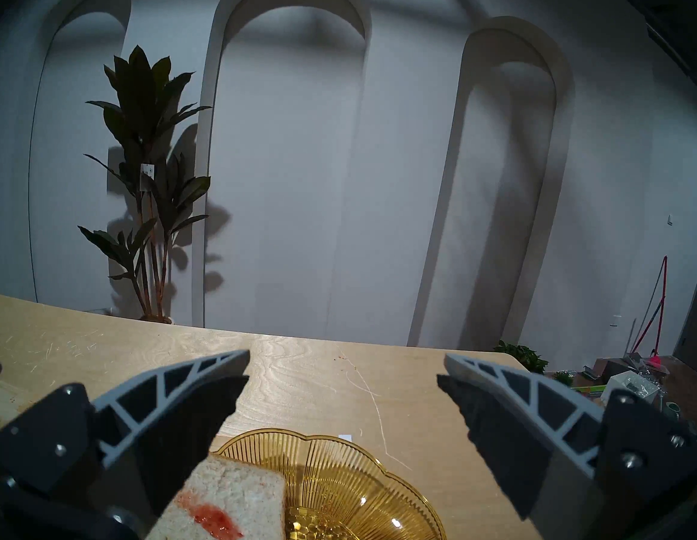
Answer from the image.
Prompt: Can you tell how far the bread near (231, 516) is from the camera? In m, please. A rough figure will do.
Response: 0.16 meters

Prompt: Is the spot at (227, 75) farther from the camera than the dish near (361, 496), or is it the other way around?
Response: the spot at (227, 75)

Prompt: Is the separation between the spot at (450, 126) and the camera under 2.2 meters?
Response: yes

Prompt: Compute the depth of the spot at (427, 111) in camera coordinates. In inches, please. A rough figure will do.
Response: 58 inches

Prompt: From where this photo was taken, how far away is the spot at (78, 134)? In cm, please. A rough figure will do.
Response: 144 centimeters

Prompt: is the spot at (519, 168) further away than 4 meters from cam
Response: no

